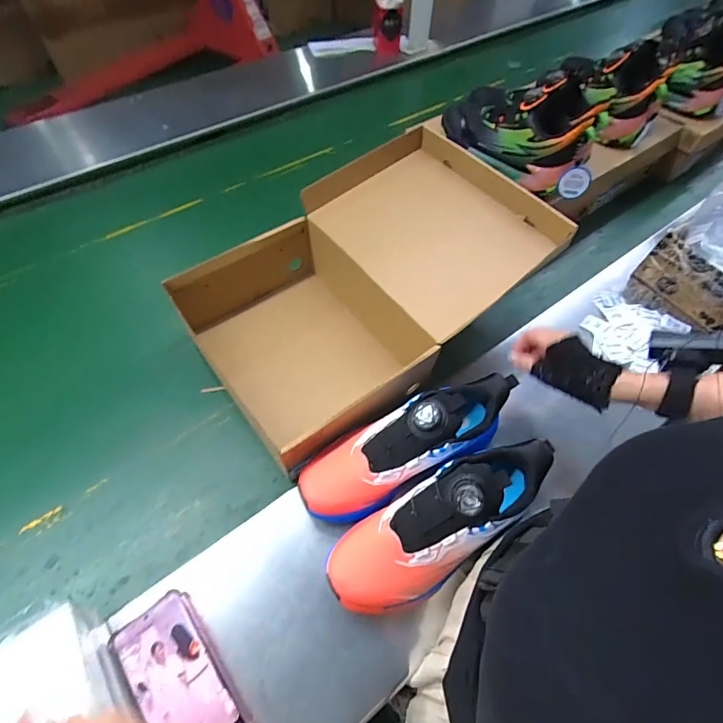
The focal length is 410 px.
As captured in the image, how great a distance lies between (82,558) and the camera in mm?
496

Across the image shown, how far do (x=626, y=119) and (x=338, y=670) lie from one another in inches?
38.70

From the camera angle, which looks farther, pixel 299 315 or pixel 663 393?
pixel 299 315

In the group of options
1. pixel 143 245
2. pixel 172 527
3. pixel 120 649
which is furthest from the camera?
pixel 143 245

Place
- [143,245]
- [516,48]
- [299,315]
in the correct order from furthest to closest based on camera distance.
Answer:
1. [516,48]
2. [143,245]
3. [299,315]

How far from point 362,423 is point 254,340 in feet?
0.830

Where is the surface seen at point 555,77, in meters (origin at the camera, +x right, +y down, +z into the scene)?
(0.311, -0.456, 0.651)

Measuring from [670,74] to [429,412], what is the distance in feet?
2.704

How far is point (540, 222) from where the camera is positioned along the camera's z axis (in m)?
0.599

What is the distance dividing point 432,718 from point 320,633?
131mm

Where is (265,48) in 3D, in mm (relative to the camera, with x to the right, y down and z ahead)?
(-485, -1577, 2043)

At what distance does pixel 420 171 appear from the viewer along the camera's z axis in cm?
68.6

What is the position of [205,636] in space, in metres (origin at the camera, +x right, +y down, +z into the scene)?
(-0.163, 0.288, 0.424)

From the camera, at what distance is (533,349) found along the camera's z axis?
0.527 m

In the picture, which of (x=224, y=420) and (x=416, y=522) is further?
(x=224, y=420)

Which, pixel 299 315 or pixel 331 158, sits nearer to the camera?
pixel 299 315

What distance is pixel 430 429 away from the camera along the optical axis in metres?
0.442

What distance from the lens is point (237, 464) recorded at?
560 millimetres

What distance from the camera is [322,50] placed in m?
1.074

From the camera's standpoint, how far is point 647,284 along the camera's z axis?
718 mm

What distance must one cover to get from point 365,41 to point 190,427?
1105 millimetres

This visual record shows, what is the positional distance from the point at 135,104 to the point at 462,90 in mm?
977

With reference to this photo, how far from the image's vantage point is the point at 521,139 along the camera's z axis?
0.644 meters
